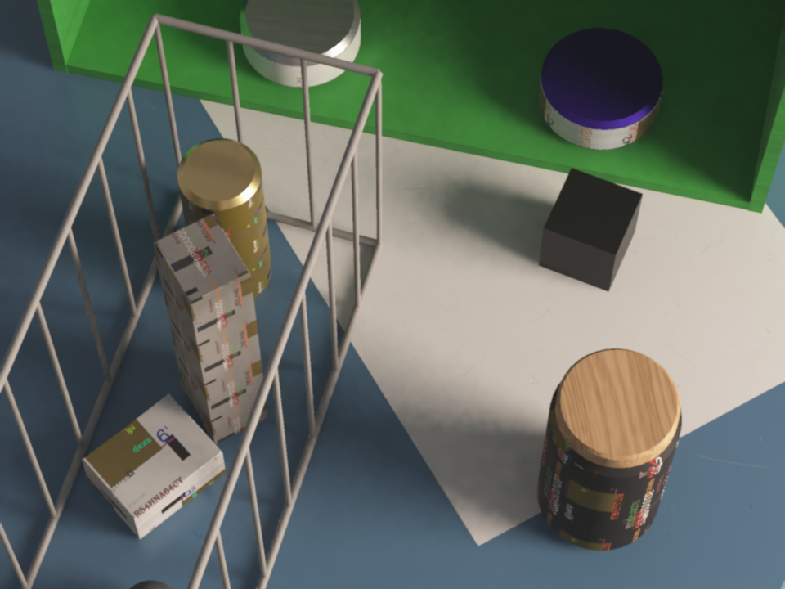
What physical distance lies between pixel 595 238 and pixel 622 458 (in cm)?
21.8

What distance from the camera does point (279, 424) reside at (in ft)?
4.05

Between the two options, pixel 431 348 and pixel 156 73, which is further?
pixel 156 73

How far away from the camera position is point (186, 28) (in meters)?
1.27

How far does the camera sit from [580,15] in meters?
1.52

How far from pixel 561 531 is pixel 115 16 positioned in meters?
0.51

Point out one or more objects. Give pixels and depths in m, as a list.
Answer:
- can [303,32]: 1.473 m
- box [154,465]: 1.329 m

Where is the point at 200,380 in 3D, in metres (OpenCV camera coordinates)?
(-0.119, 0.053, 1.299)

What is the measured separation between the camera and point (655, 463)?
123.1 centimetres

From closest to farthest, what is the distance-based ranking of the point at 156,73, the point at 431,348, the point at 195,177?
the point at 195,177 → the point at 431,348 → the point at 156,73

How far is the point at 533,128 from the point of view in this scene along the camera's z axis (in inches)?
58.16

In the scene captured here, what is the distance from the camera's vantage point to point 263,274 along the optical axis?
140.7 centimetres

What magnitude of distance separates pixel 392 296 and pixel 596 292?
0.457ft

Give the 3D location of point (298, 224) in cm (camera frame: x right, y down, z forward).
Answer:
(-6.5, -4.8, 144.6)

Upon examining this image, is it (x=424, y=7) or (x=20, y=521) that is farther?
(x=424, y=7)

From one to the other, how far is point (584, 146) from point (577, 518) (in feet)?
0.96

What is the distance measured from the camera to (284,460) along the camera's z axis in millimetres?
1280

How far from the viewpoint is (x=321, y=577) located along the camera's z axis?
133.0cm
